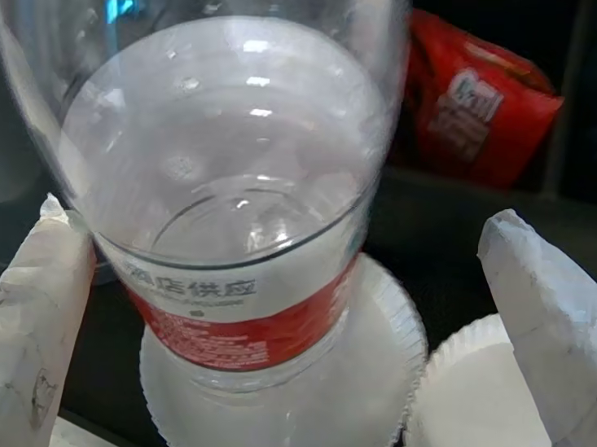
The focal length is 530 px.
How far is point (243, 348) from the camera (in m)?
0.122
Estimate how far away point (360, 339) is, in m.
0.192
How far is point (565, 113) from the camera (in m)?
0.164
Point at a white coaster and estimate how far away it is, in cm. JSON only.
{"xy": [292, 440], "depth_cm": 18.0}
